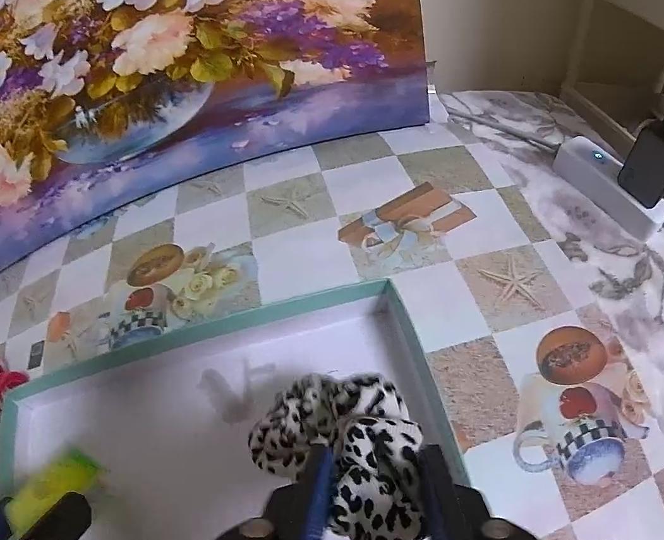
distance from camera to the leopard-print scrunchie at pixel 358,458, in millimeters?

102 mm

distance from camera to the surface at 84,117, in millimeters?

296 mm

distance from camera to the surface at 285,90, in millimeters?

332 mm

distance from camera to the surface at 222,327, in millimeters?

224 mm

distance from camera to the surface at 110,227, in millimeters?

337 mm

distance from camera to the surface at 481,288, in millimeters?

243 mm

